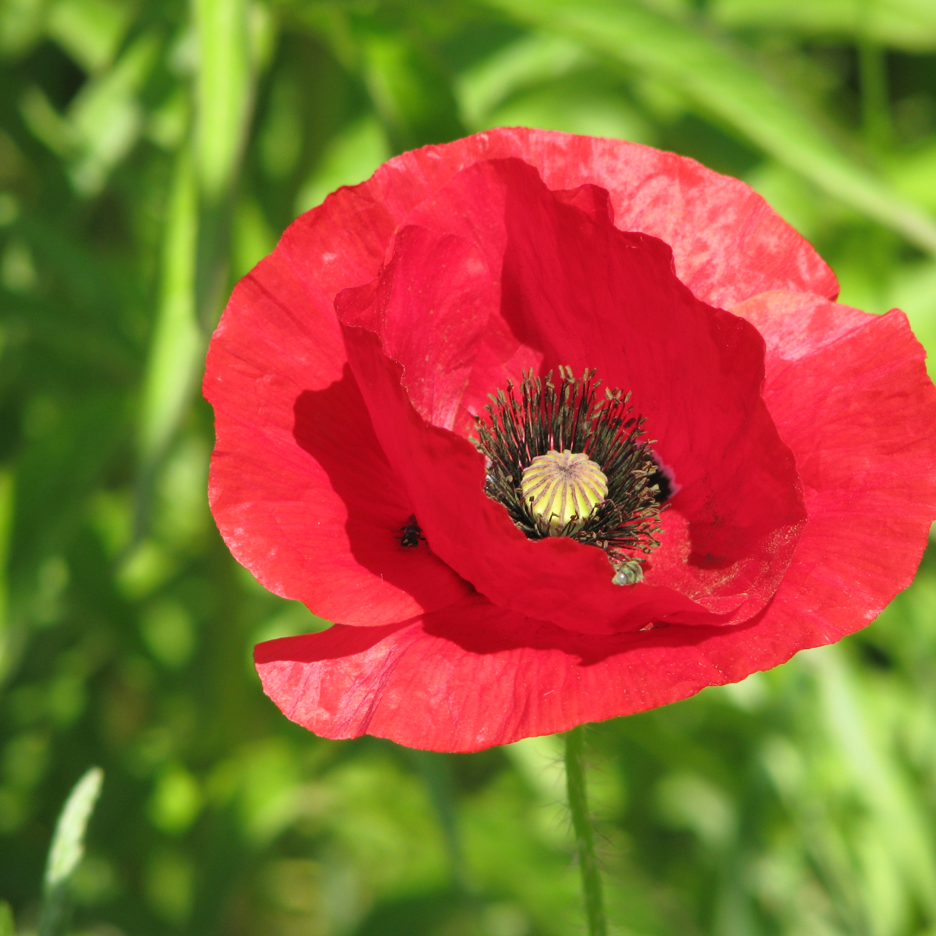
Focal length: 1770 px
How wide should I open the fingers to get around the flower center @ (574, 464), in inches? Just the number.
0.7

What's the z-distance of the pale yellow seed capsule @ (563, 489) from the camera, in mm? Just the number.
186

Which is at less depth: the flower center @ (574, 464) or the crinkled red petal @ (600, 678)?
crinkled red petal

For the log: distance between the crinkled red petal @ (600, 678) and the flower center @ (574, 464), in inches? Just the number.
1.4

